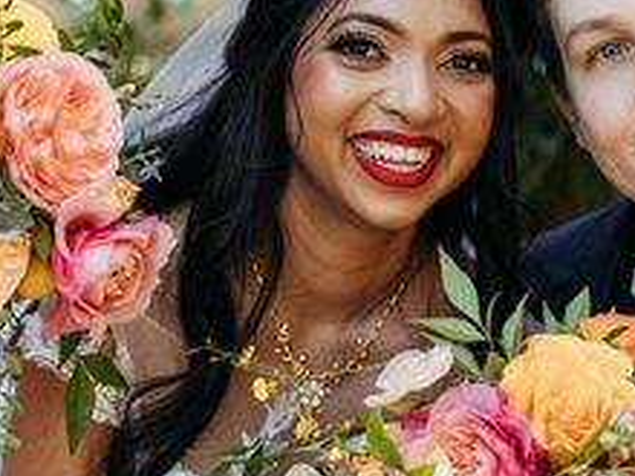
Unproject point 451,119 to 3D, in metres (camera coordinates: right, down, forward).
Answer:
(0.21, -0.19, 3.45)

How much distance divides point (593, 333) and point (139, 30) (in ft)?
17.4

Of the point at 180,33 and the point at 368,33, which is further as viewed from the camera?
the point at 180,33

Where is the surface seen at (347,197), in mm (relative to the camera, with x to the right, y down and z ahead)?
(48, -64, 3474)

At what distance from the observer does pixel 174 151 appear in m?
3.75

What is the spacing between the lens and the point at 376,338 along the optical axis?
369 cm

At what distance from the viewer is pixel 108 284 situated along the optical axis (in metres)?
2.67

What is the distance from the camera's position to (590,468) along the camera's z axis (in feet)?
8.31

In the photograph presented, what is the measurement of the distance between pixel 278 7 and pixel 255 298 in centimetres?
48

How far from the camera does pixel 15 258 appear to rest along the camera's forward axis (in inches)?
105

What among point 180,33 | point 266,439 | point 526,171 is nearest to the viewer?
point 266,439

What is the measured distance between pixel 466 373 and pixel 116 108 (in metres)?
0.64

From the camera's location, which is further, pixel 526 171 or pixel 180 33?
pixel 180 33

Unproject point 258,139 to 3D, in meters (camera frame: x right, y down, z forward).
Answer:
(-0.10, -0.16, 3.62)

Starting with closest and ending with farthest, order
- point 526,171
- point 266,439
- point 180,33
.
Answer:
point 266,439
point 526,171
point 180,33

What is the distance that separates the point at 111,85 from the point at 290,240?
0.83m

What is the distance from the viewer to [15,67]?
267cm

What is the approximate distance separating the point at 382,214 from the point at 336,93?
0.21 metres

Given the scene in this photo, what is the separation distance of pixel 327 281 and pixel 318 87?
1.20 ft

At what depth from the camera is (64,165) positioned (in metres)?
2.64

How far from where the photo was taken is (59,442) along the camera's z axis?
132 inches

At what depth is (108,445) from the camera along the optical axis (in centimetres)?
344

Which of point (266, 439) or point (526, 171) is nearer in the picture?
point (266, 439)
